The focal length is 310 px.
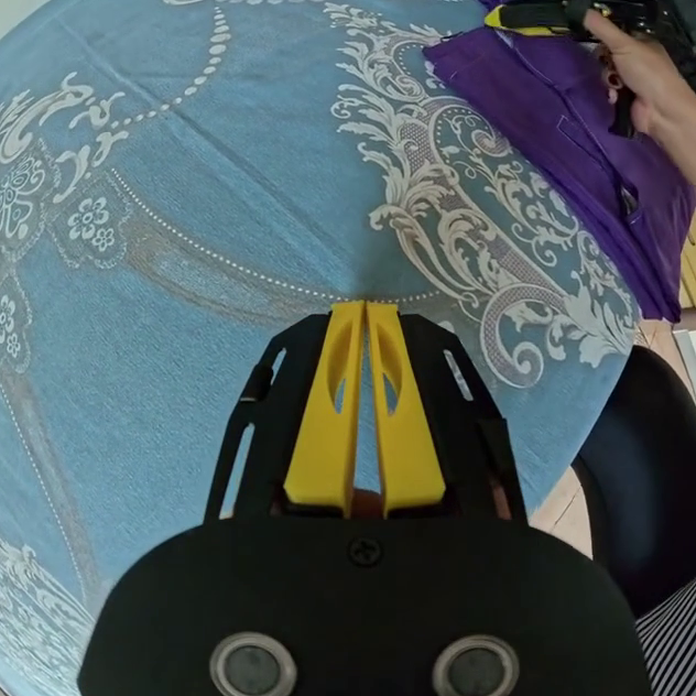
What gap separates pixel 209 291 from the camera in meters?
0.194

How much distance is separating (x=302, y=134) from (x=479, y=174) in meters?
0.157

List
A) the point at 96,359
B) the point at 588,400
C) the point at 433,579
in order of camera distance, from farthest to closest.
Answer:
1. the point at 588,400
2. the point at 96,359
3. the point at 433,579

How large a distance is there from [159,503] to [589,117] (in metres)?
0.596

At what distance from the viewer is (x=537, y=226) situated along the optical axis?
23.5 cm

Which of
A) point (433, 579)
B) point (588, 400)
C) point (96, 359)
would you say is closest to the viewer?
point (433, 579)

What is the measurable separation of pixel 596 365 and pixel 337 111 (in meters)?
0.330

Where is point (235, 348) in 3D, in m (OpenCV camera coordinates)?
(-0.074, 0.001, 0.195)

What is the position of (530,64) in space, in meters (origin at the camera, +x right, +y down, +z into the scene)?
(0.224, -0.346, 0.235)

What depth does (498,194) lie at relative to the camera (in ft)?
0.757

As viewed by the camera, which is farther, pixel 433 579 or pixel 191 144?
pixel 191 144

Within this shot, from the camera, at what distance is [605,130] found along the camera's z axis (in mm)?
245

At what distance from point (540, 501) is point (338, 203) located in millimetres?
294

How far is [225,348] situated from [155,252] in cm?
8.8

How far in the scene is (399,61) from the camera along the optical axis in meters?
0.226

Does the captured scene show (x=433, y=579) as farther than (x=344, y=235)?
No

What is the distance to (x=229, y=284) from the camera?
19.6 centimetres

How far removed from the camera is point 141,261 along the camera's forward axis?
0.617 ft

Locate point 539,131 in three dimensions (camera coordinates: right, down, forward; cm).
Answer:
(20.0, -22.3, 23.3)

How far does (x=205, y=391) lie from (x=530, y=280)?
265 mm

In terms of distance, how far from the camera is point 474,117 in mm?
234

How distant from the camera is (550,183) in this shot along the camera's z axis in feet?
0.790
